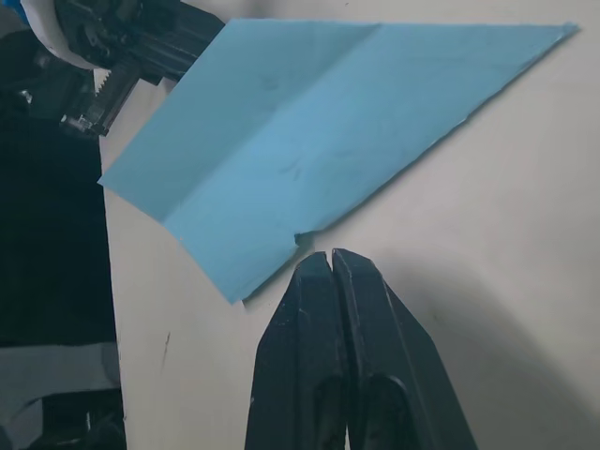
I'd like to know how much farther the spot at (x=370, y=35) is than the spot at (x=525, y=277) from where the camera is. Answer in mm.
Roughly 46 millimetres.
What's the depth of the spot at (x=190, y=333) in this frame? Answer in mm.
Roughly 166 millimetres.
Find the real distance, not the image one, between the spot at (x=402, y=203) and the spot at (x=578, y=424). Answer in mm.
Roughly 70 millimetres.
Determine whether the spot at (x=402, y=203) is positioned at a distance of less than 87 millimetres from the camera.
No.
